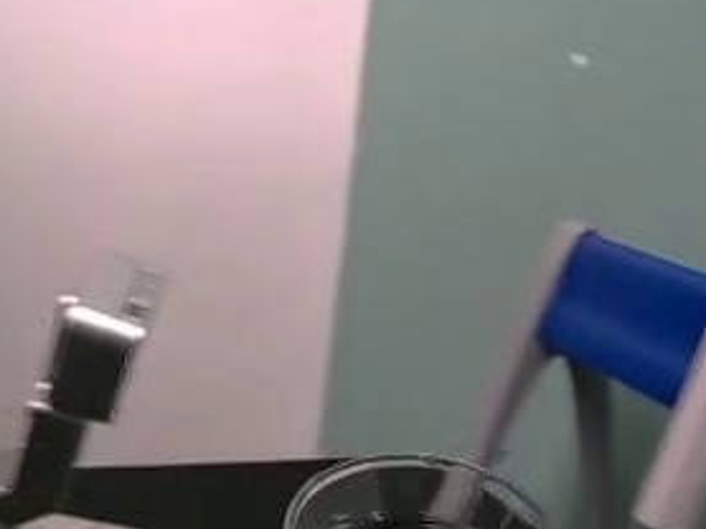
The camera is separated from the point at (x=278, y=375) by 115.8 cm.
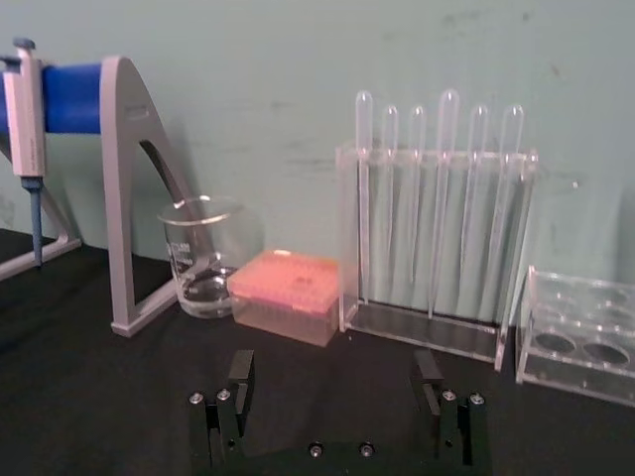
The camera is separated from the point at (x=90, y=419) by 31.1 cm.
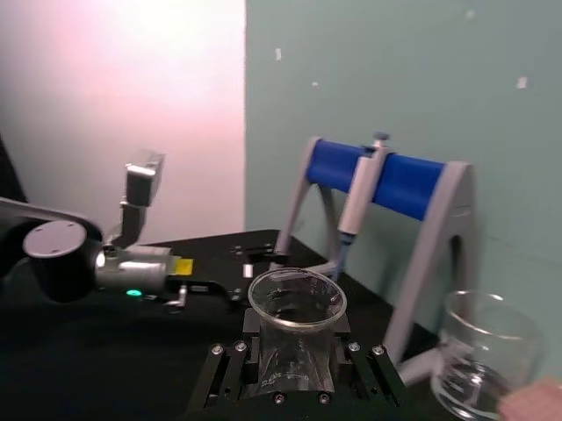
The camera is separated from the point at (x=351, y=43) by 62.0 cm.
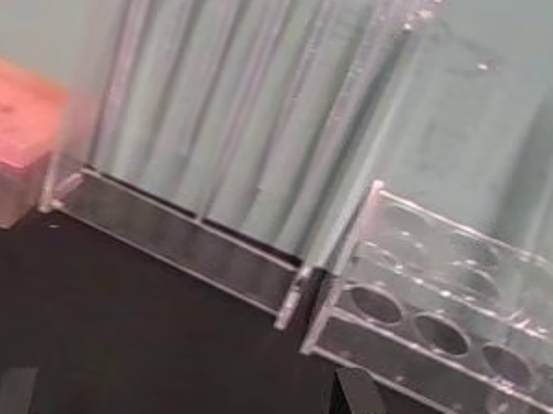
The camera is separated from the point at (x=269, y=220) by 45.5 cm.
